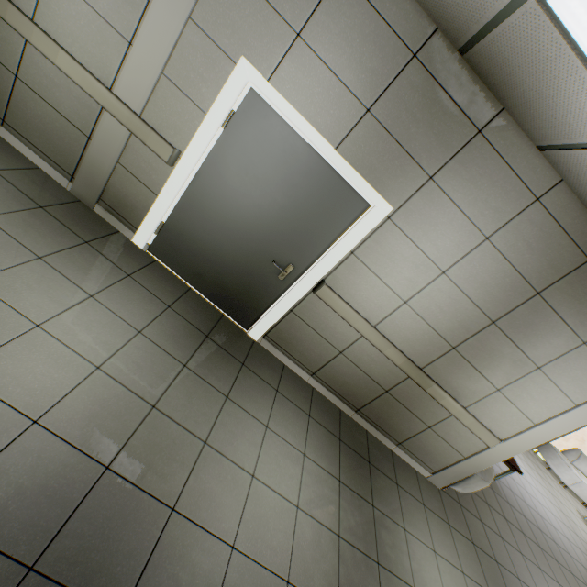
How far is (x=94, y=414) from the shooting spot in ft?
6.47

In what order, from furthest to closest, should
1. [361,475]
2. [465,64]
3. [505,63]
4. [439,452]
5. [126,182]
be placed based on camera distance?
[439,452], [361,475], [126,182], [465,64], [505,63]

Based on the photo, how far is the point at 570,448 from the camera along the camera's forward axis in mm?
9695

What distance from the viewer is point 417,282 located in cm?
310

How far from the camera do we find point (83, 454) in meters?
1.79

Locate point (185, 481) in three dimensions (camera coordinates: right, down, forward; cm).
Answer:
(-76, 133, 208)

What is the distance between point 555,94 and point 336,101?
1.51 m

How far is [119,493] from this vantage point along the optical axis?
1782 mm

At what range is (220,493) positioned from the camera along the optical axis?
218cm

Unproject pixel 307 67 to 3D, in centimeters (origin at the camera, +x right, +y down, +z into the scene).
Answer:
(12, -190, 247)

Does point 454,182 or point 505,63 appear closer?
point 505,63

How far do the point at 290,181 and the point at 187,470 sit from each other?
259 centimetres

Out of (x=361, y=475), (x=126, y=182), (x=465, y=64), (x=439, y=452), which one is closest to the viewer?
(x=465, y=64)

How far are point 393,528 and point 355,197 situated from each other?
11.4 ft

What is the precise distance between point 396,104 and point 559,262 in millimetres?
2152

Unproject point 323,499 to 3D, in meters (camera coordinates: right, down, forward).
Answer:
(0.28, 1.95, 2.77)

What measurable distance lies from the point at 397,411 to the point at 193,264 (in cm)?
318

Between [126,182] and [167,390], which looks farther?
[126,182]

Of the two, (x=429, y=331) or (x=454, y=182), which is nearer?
(x=454, y=182)

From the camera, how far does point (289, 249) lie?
313cm

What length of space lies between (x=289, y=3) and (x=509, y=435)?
5.16m

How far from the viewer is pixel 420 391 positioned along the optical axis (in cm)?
367

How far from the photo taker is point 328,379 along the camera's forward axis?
380cm
